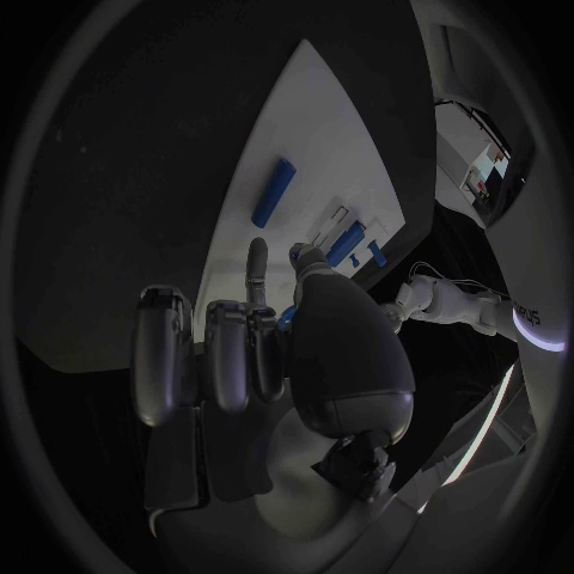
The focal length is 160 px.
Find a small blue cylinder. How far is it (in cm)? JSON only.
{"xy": [284, 172], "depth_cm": 10.8}
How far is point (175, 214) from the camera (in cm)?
11.0
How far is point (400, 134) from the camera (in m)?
0.127
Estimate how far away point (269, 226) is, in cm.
16.2
